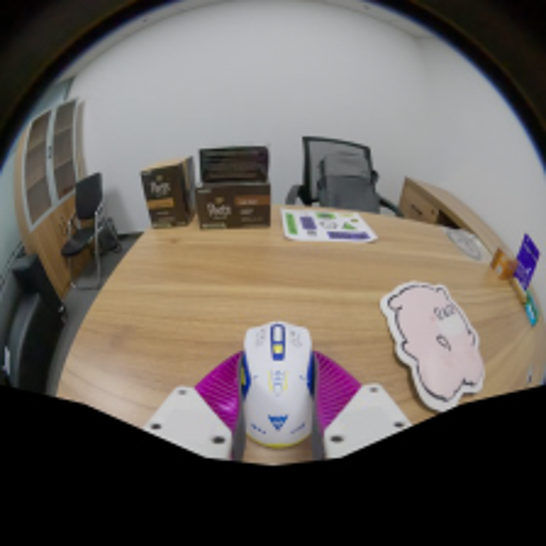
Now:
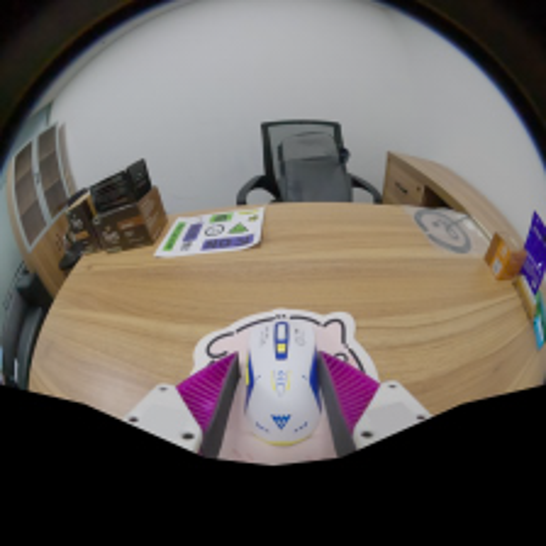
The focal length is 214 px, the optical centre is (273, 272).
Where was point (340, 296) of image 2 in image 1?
[434, 276]
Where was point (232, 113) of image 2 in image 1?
[268, 121]
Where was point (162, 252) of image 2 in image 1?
[290, 235]
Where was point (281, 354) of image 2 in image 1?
moved
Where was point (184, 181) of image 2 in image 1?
hidden
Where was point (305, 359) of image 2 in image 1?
moved
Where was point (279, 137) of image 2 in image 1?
[320, 153]
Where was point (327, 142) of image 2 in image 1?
[362, 164]
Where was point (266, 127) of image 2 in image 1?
[307, 142]
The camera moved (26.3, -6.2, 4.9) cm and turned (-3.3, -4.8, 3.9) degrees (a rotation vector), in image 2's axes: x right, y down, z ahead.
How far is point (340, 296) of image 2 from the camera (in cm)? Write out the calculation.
Same point in image 1: (434, 276)
Lens distortion: too large to triangulate
Depth by eye ≈ 25.7 cm
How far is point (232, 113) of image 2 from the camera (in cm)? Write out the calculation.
Same point in image 1: (268, 121)
Lens distortion: too large to triangulate
Depth by eye ≈ 112.3 cm
